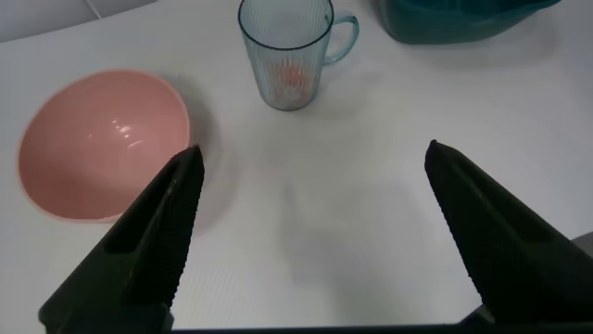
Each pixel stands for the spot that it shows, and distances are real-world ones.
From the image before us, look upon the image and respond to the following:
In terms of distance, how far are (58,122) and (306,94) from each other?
24.1 centimetres

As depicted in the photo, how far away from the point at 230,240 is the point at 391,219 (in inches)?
6.33

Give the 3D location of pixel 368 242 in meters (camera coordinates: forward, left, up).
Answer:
(0.290, -0.075, -0.074)

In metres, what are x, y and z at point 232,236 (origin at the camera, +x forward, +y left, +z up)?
(0.294, 0.058, -0.069)

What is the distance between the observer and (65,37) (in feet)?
1.295

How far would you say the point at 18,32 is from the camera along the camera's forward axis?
0.394 m

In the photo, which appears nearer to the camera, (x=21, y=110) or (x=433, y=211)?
(x=433, y=211)

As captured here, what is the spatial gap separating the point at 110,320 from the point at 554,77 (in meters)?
0.484

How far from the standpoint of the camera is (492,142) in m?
0.327

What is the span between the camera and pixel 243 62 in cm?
37.3

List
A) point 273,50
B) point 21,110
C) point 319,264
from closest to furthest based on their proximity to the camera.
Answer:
point 273,50 → point 319,264 → point 21,110

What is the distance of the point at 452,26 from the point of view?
315mm

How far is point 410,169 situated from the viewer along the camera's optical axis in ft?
1.040

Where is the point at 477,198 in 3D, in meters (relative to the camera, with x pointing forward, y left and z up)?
(0.088, -0.055, -0.009)

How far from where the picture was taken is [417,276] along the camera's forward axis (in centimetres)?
27.8

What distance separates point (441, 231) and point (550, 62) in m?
0.269

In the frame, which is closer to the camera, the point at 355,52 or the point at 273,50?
the point at 273,50

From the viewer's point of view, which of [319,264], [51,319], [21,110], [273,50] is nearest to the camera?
[51,319]

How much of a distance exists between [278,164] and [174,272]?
0.236 meters

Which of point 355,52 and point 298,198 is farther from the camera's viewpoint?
point 355,52

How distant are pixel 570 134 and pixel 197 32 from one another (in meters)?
0.461

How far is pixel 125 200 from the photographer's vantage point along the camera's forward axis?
11.83 inches

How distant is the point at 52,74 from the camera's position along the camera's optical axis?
372mm
